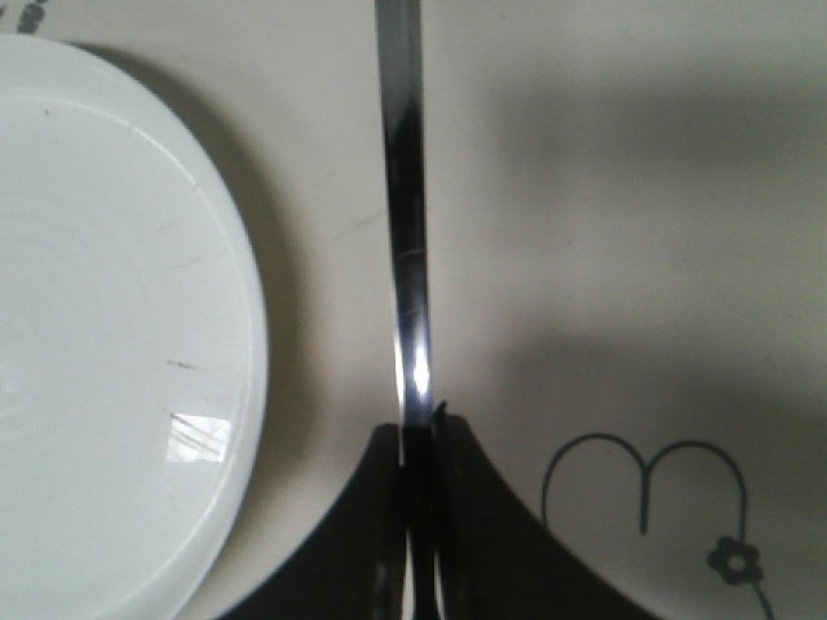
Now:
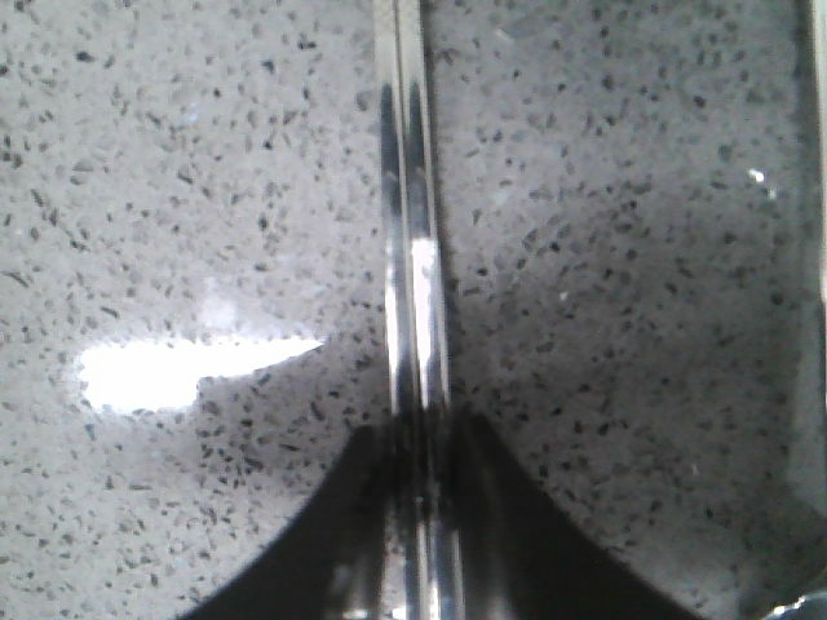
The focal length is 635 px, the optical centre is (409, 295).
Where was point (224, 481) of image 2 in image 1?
out of view
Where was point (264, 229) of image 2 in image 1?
out of view
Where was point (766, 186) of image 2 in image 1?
out of view
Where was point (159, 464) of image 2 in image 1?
out of view
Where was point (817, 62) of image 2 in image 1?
out of view
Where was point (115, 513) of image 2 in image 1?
out of view
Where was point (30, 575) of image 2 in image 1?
out of view
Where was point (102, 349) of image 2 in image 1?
out of view
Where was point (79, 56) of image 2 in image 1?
out of view
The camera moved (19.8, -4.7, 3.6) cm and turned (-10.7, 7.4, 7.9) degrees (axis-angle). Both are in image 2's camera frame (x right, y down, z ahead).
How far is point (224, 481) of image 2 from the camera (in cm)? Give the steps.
Same point in image 1: out of view, so can't triangulate
Depth ≈ 12.8 cm
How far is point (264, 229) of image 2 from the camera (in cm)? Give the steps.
Same point in image 1: out of view, so can't triangulate
Depth ≈ 12.0 cm
